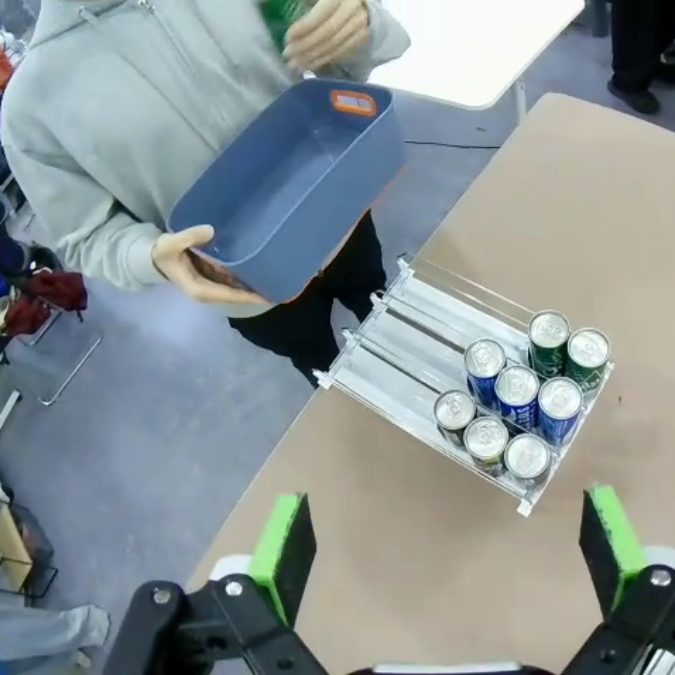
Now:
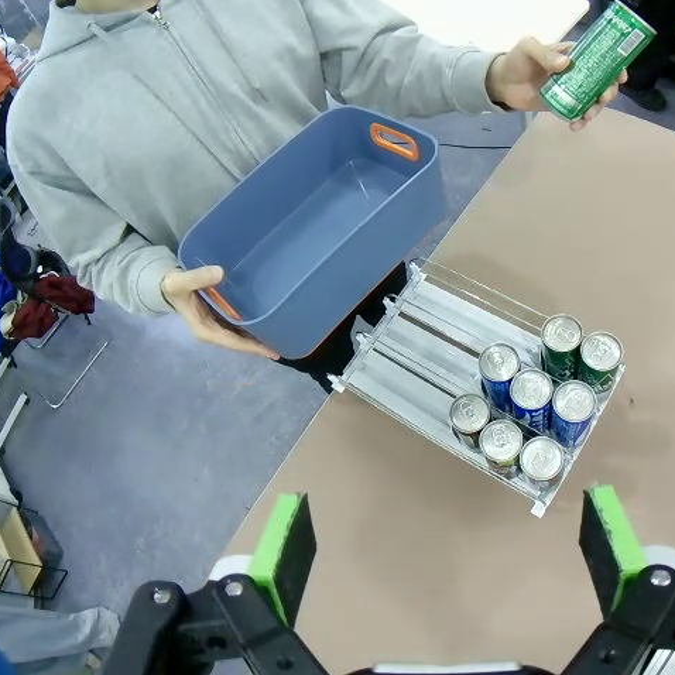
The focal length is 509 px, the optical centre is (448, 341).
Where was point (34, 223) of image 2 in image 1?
[29, 220]
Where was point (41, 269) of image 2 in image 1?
[34, 265]
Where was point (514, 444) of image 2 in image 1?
[499, 441]
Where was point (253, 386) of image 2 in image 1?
[244, 384]
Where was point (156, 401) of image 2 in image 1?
[147, 399]
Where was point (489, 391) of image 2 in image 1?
[475, 388]
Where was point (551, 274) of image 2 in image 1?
[540, 271]
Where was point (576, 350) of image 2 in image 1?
[563, 347]
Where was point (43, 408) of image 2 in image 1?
[34, 405]
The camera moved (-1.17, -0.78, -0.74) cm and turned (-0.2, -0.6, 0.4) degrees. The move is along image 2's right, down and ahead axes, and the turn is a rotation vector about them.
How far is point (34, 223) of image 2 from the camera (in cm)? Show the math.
Same point in image 1: (29, 220)
Lens distortion: too large to triangulate
Depth by eye ≈ 269.7 cm
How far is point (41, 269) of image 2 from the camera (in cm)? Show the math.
Same point in image 1: (34, 265)
Lens distortion: too large to triangulate
Depth by eye ≈ 176.7 cm
